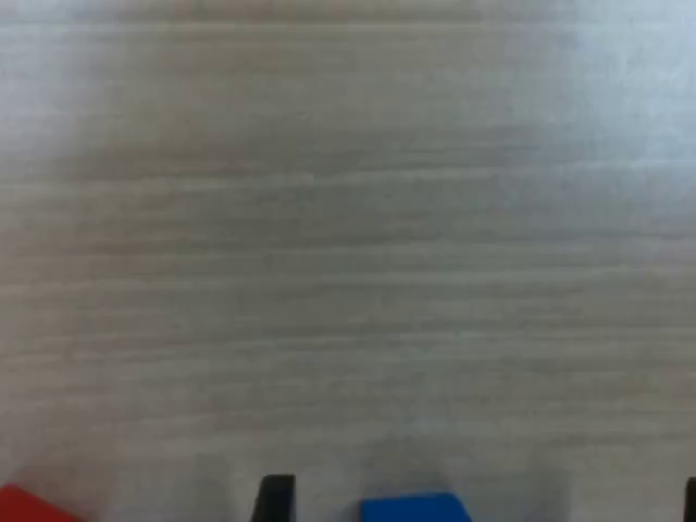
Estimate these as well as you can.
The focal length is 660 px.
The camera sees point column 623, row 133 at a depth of 170 mm.
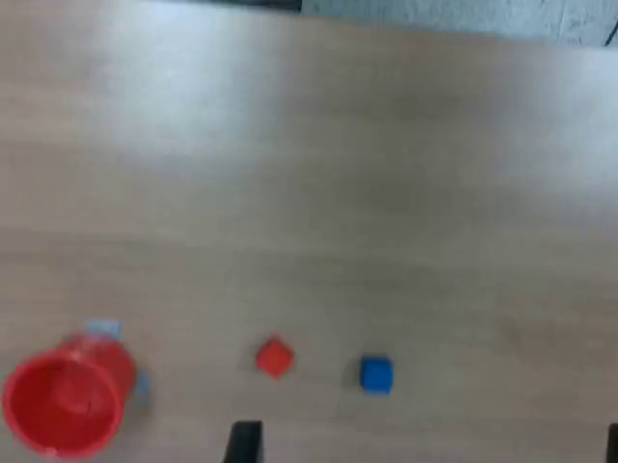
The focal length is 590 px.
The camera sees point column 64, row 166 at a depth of 518 mm.
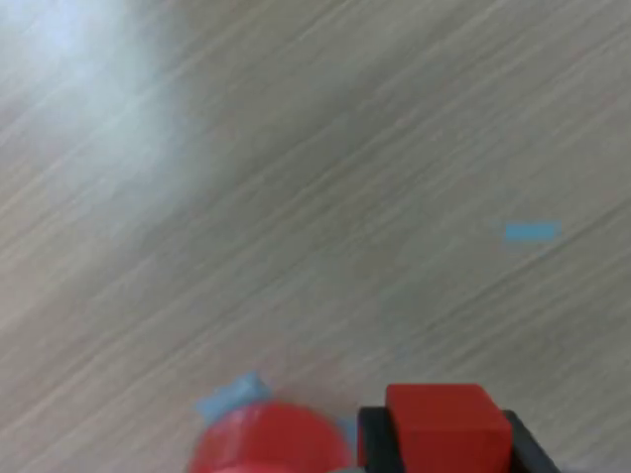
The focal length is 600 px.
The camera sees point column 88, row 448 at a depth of 295 mm.
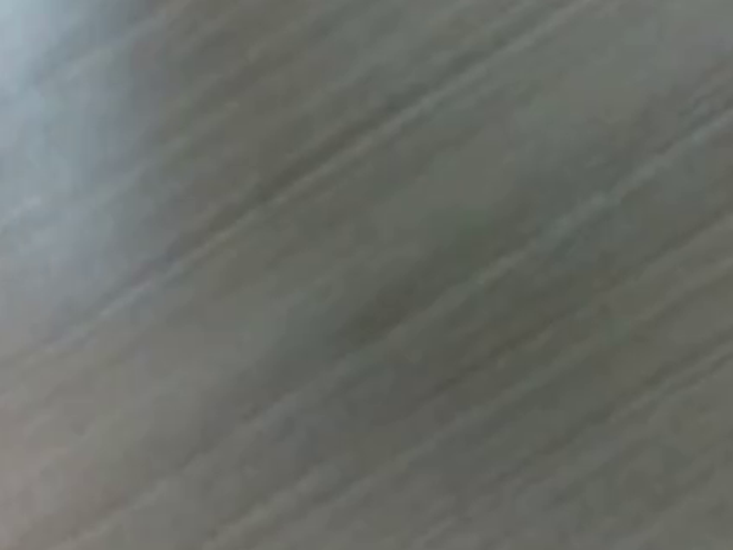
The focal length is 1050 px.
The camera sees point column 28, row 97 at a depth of 223 mm.
